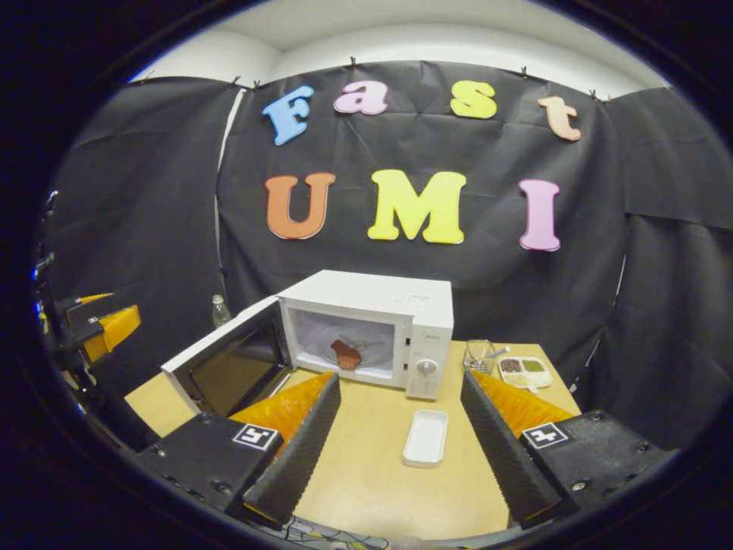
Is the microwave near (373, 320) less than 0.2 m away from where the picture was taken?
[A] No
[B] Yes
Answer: [A]
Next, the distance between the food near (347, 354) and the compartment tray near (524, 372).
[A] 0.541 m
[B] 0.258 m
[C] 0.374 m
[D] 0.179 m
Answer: [A]
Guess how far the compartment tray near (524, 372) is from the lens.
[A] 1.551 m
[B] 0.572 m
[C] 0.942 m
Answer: [B]
